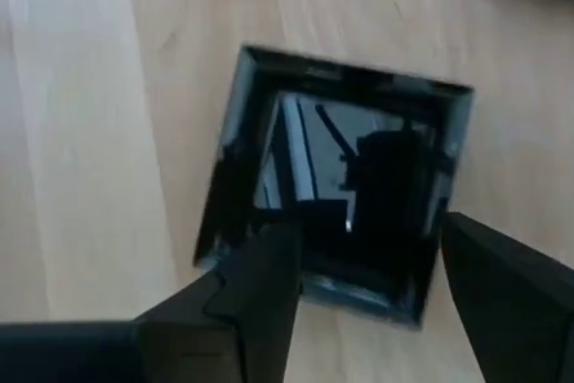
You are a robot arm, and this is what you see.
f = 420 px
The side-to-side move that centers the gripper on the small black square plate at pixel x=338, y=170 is 7 mm left.
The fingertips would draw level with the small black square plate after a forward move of 12 mm.
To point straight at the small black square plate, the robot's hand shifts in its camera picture up.
